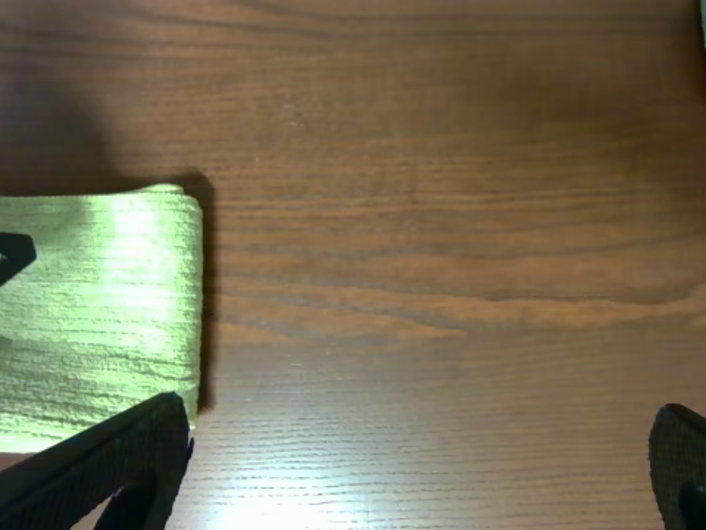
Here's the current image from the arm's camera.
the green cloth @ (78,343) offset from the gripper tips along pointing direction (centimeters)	16
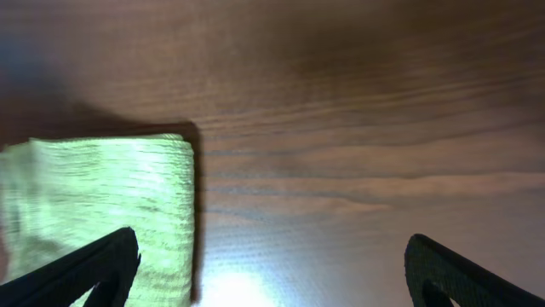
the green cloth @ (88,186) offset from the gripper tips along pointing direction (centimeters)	11
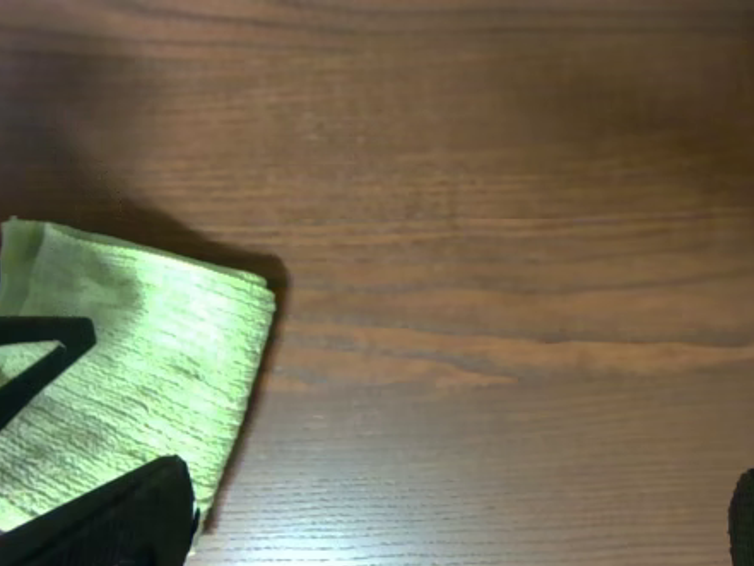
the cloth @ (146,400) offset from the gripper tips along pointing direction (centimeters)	16
